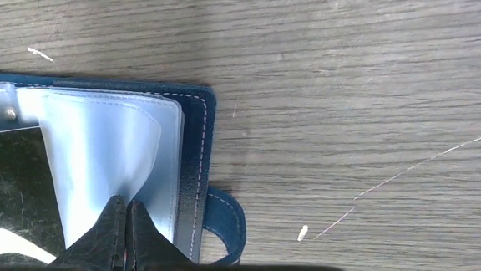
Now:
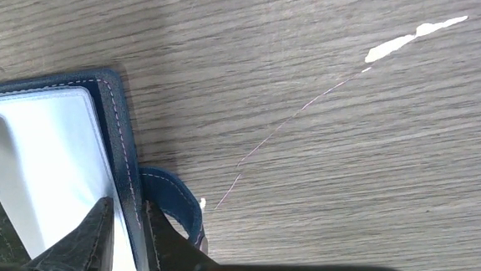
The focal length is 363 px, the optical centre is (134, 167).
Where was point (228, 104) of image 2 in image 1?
[364, 136]
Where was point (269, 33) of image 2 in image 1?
[434, 70]
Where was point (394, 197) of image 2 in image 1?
out of view
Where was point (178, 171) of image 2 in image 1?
[288, 195]
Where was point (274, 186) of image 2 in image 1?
[386, 224]
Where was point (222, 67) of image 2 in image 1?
[370, 99]
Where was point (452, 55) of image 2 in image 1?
out of view
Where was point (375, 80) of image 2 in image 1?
out of view
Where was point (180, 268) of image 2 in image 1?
on the gripper
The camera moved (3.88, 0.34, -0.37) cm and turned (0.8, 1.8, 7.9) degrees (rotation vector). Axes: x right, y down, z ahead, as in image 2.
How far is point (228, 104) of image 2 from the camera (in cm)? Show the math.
Same point in image 1: (364, 136)
Lens distortion: small
With the camera's turn undone = (364, 136) rotated by (-0.8, -1.8, -7.9) degrees = (342, 112)
Shift in x = 342 − 228 = 114 px
Pixels from centre = 342 − 134 = 208 px
Depth = (focal length × move right − pixels from centre × move ahead) / shift = (363 × 3.88 − 208 × (-0.37)) / 114 = (1408.44 − (-76.96)) / 114 = 1485.4 / 114 = 13.0 cm
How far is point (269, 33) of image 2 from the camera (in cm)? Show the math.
Same point in image 1: (434, 70)
Lens distortion: small
With the camera's turn undone = (434, 70) rotated by (-0.8, -1.8, -7.9) degrees = (399, 39)
Shift in x = 399 − 269 = 130 px
Pixels from centre = 399 − 134 = 265 px
Depth = (focal length × move right − pixels from centre × move ahead) / shift = (363 × 3.88 − 265 × (-0.37)) / 130 = (1408.44 − (-98.05)) / 130 = 1506.49 / 130 = 11.6 cm
